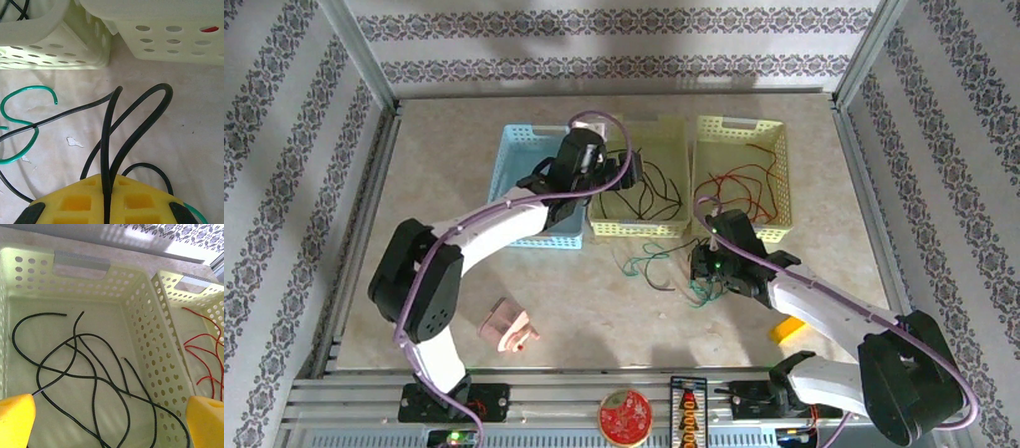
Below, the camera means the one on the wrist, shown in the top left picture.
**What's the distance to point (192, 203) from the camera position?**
It's about 125mm away.

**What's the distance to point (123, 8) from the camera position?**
It's about 63mm away.

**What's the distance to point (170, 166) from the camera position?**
It's about 131mm away.

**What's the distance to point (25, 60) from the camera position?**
It's about 140mm away.

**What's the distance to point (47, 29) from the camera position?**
It's about 71mm away.

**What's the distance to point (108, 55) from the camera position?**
It's about 146mm away.

